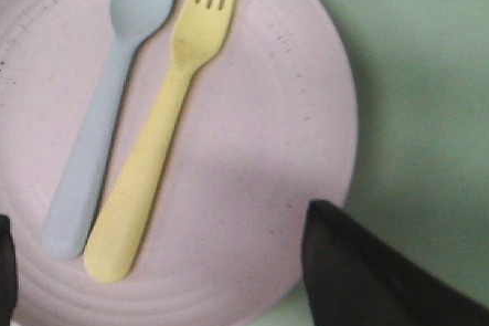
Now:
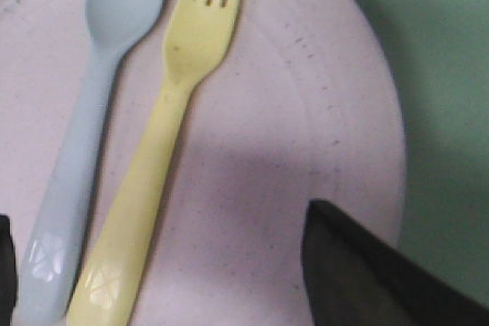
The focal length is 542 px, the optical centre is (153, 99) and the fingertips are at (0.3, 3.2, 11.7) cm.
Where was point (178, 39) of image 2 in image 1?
[183, 34]
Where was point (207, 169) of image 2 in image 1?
[202, 138]
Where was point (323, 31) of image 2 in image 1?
[299, 30]
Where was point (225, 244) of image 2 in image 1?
[215, 199]
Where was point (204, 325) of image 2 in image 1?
[196, 262]
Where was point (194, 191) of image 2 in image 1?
[192, 156]
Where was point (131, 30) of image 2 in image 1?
[146, 26]
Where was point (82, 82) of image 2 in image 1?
[103, 67]
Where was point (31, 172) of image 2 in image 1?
[59, 138]
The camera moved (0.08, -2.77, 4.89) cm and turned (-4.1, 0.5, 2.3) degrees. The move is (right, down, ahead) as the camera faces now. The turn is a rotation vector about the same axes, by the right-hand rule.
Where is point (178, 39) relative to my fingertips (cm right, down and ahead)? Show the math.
Match in image 1: (183, 34)
Lens distortion: small
With the camera's turn undone = (183, 34) rotated by (4.1, -0.5, -2.3) degrees = (175, -7)
Disparity in y = -7 - 39 = -46 px
Pixels from centre = -7 - 99 = -106 px
Depth = (focal length * move down - pixels from centre * move ahead) / disparity = (542 * (-2.77) - (-106) * 4.89) / (-46) = (-1501.34 - (-518.34)) / (-46) = -983 / (-46) = 21.4 cm
Right of the camera = (x - centre x) * depth / focal length = (178 - 153) * 21.4 / 542 = 1.0 cm
Down from the camera = (y - centre y) * depth / focal length = (39 - 99) * 21.4 / 542 = -2.4 cm
From the fingertips = (right, down, depth) - fingertips = (1.0, -2.4, 21.4) - (0.3, 3.2, 11.7) = (0.7, -5.6, 9.7) cm
Is that point where the fingertips would close? no
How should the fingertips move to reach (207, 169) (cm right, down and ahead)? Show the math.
Match in image 1: (202, 138)
Lens distortion: small
With the camera's turn undone = (202, 138) rotated by (4.1, -0.5, -2.3) degrees = (198, 97)
Disparity in y = 97 - 169 = -72 px
Pixels from centre = 97 - 99 = -2 px
Depth = (focal length * move down - pixels from centre * move ahead) / disparity = (542 * (-2.77) - (-2) * 4.89) / (-72) = (-1501.34 - (-9.78)) / (-72) = -1491.56 / (-72) = 20.7 cm
Right of the camera = (x - centre x) * depth / focal length = (207 - 153) * 20.7 / 542 = 2.1 cm
Down from the camera = (y - centre y) * depth / focal length = (169 - 99) * 20.7 / 542 = 2.7 cm
From the fingertips = (right, down, depth) - fingertips = (2.1, 2.7, 20.7) - (0.3, 3.2, 11.7) = (1.8, -0.5, 9.0) cm
Is that point where the fingertips would close? no
